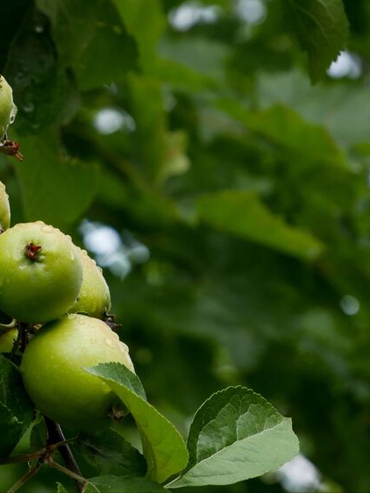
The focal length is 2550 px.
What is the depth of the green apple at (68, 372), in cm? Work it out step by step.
Endpoints: (19, 369), (135, 370)
True span ≈ 4.9 cm
Span in pixels = √((135 - 19)² + (370 - 369)²) = 116 px
Depth = focal length × true span / span in pixels = 2550 × 4.9 / 116 = 107.7 cm
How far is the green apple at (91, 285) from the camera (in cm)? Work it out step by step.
Endpoints: (86, 251), (76, 314)
True span ≈ 2.8 cm
Span in pixels = √((86 - 76)² + (314 - 251)²) = 64 px
Depth = focal length × true span / span in pixels = 2550 × 2.8 / 64 = 111.6 cm
